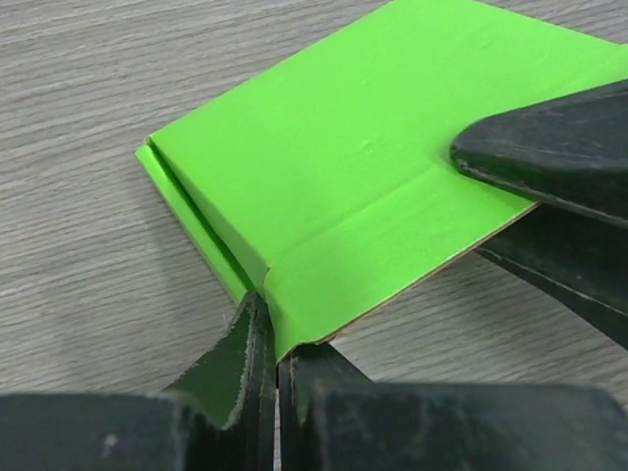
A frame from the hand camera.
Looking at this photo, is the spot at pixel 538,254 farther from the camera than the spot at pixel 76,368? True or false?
false
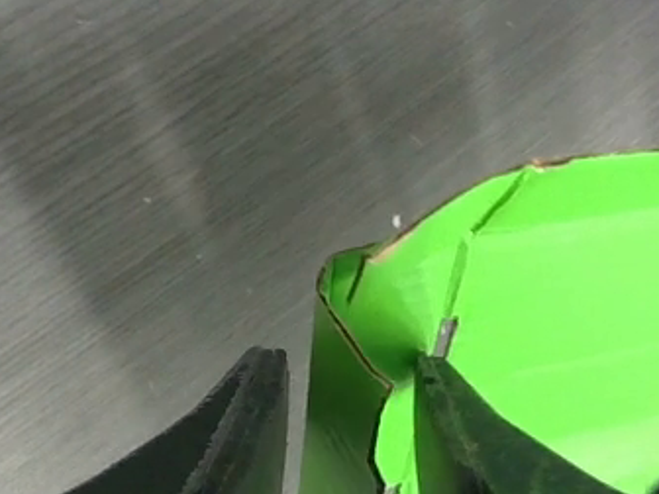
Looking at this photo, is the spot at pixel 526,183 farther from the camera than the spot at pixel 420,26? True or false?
false
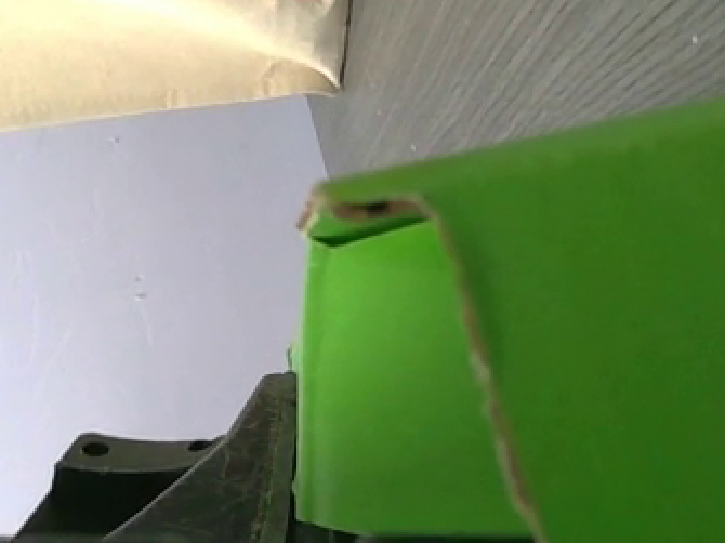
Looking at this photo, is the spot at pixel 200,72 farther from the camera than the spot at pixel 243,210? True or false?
false
